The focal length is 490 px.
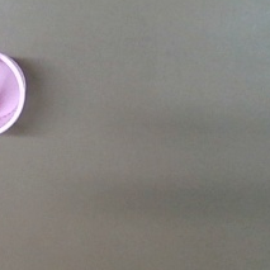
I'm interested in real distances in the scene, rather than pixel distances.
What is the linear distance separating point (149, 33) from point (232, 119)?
5.75 inches

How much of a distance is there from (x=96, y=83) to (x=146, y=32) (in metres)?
0.082

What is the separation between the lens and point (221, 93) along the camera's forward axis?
0.615 m

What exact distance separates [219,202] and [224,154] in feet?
0.201

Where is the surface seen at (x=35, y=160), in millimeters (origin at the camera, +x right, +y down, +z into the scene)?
(-120, 31, 588)

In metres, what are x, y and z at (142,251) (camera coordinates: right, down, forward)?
(0.008, 0.148, 0.631)

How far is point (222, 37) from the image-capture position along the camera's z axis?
1.981 feet

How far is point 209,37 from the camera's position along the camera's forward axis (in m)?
0.601

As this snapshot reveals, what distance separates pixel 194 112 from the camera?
613 mm

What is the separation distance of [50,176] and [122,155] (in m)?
0.092

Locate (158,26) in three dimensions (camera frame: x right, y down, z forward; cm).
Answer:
(2.6, -12.7, 58.8)

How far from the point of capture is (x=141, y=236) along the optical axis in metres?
0.627

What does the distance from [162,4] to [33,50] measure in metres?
0.159

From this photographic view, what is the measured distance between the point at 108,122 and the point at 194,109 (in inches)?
4.12

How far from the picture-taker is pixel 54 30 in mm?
567

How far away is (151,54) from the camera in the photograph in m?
0.592

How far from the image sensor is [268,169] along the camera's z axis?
25.28 inches

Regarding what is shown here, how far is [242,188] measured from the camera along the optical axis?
640 millimetres
